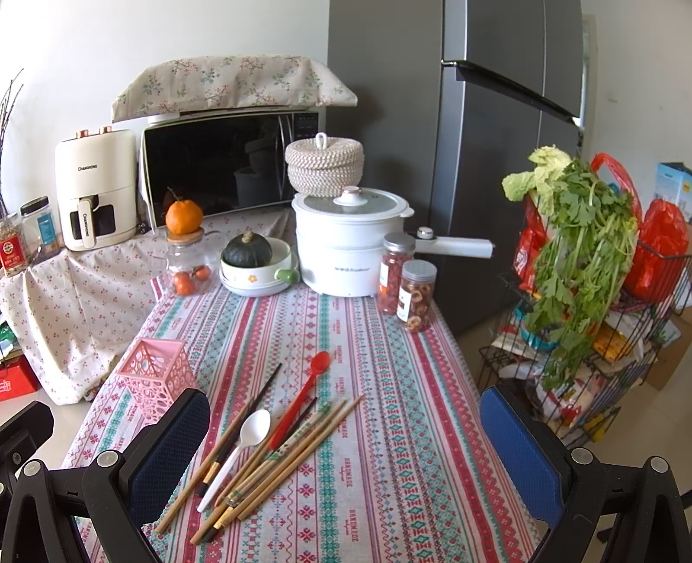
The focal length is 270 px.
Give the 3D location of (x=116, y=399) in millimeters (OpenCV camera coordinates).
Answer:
(-364, 170, 387)

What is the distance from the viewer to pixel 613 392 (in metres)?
0.418

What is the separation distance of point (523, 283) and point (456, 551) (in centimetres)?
45.7

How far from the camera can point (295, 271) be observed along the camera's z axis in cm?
61.8

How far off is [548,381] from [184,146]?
854 mm

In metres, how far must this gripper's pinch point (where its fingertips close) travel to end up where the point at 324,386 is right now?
0.351

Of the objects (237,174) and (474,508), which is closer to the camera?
(474,508)

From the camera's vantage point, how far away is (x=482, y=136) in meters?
0.680

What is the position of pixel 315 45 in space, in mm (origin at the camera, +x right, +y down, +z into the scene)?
(-121, -910, 925)

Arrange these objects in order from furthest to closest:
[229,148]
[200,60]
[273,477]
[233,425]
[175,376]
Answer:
[229,148] → [200,60] → [233,425] → [175,376] → [273,477]

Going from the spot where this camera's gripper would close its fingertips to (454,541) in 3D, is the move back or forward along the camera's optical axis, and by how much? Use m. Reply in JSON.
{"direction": "forward", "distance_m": 0.115}

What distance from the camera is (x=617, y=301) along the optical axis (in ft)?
0.989

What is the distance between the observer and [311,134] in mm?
779

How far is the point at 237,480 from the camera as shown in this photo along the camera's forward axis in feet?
1.009

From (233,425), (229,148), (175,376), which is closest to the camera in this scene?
(175,376)

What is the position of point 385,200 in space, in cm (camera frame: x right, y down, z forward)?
(8.1, -19.4, 66.2)

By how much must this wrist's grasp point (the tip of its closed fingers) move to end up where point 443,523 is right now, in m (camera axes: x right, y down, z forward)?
(0.102, 0.212, 0.136)

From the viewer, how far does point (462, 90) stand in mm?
584

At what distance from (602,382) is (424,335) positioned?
1.133 feet

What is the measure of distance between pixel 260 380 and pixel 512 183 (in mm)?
494

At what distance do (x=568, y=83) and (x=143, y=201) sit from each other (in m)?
1.516

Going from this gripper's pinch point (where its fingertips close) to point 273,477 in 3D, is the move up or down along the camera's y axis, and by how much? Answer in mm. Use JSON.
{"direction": "down", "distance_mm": 179}

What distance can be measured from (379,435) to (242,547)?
0.732 ft

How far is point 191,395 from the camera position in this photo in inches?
3.74

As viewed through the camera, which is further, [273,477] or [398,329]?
[398,329]

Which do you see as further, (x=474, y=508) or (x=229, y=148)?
(x=229, y=148)

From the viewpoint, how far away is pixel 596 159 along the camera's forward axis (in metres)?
0.319
